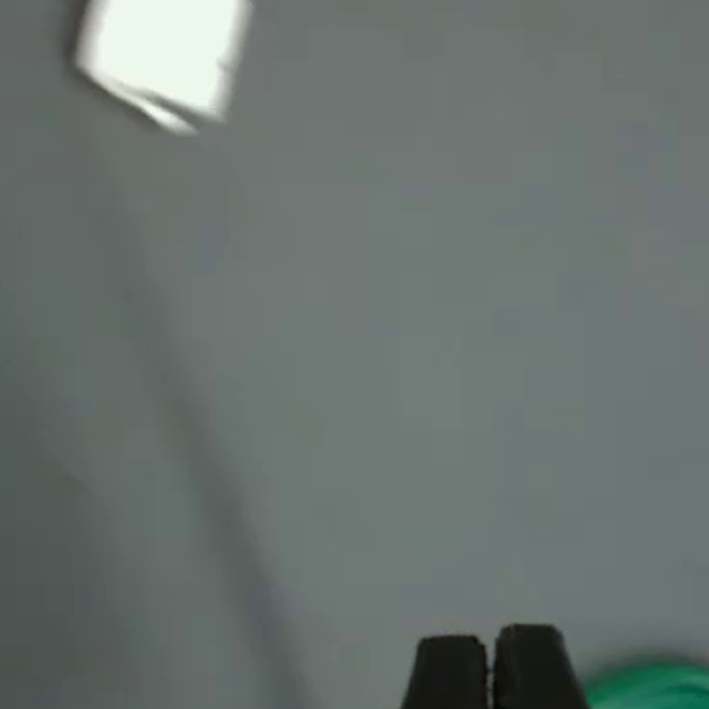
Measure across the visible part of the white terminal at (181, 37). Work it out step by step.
Real span ~ 2.9 cm
Opposite edges: (82, 13), (241, 53)
Span in the image = sqrt((241 - 82)**2 + (53 - 13)**2) = 164 px
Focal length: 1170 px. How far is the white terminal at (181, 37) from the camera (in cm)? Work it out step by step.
Depth = focal length * real span / span in the image = 1170 * 2.9 / 164 = 20.7 cm
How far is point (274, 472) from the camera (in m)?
0.245
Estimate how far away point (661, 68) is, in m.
0.260
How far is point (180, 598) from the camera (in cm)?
24.2
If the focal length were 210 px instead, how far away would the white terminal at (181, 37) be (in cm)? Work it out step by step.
Depth = focal length * real span / span in the image = 210 * 2.9 / 164 = 3.7 cm
